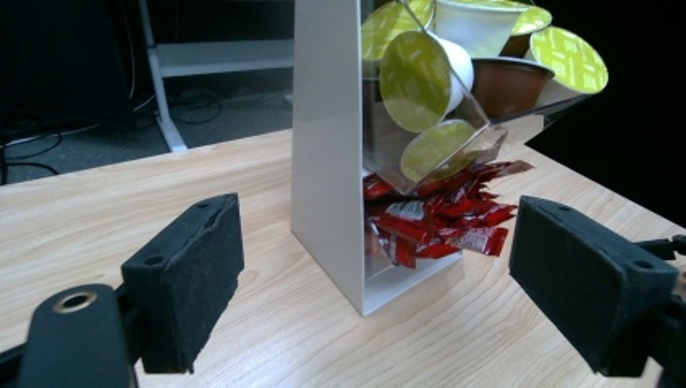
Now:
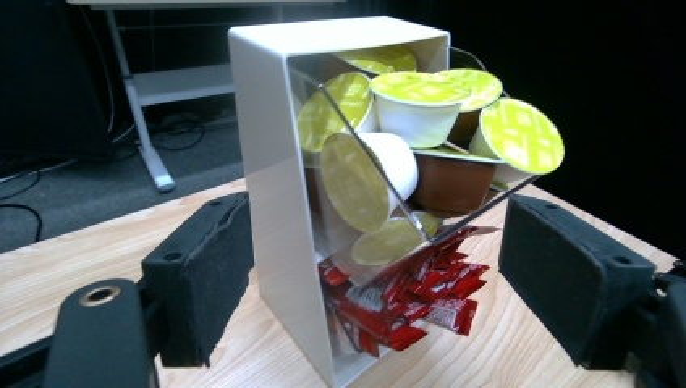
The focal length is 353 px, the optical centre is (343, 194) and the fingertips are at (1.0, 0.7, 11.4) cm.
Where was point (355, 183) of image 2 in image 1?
[415, 81]
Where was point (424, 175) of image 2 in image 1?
[479, 80]
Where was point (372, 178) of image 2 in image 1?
[436, 71]
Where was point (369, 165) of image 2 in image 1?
[434, 58]
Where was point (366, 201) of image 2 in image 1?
[425, 97]
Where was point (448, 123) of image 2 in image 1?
[504, 36]
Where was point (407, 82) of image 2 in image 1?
out of view
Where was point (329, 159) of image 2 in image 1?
[390, 62]
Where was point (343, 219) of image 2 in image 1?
[397, 124]
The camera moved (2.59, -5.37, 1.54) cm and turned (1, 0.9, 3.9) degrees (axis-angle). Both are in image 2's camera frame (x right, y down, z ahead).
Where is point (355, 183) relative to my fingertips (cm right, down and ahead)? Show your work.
Match in image 1: (415, 81)
Lens distortion: small
With the camera's turn undone = (415, 81) rotated by (-1, -0.9, -3.9) degrees = (401, 84)
Parallax in y = 84 - 183 = -99 px
Pixels from centre = 84 - 194 = -110 px
Depth = (focal length * move down - pixels from centre * move ahead) / parallax = (353 * (-5.37) - (-110) * 1.54) / (-99) = (-1895.61 - (-169.4)) / (-99) = -1726.21 / (-99) = 17.4 cm
Right of the camera = (x - centre x) * depth / focal length = (355 - 343) * 17.4 / 353 = 0.6 cm
Down from the camera = (y - centre y) * depth / focal length = (183 - 194) * 17.4 / 353 = -0.5 cm
From the fingertips = (right, down, depth) - fingertips = (0.6, -0.5, 17.4) - (1.0, 0.7, 11.4) = (-0.4, -1.2, 6.0) cm
If I closed now, would that point be between the fingertips? no
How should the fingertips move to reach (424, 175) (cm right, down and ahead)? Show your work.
Match in image 1: (479, 80)
Lens distortion: small
With the camera's turn undone = (479, 80) rotated by (-1, -0.9, -3.9) degrees = (464, 79)
Parallax in y = 79 - 175 = -96 px
Pixels from centre = 79 - 194 = -115 px
Depth = (focal length * move down - pixels from centre * move ahead) / parallax = (353 * (-5.37) - (-115) * 1.54) / (-96) = (-1895.61 - (-177.1)) / (-96) = -1718.51 / (-96) = 17.9 cm
Right of the camera = (x - centre x) * depth / focal length = (424 - 343) * 17.9 / 353 = 4.1 cm
Down from the camera = (y - centre y) * depth / focal length = (175 - 194) * 17.9 / 353 = -1.0 cm
From the fingertips = (right, down, depth) - fingertips = (4.1, -1.0, 17.9) - (1.0, 0.7, 11.4) = (3.1, -1.7, 6.5) cm
If I closed now, would that point be between the fingertips? no
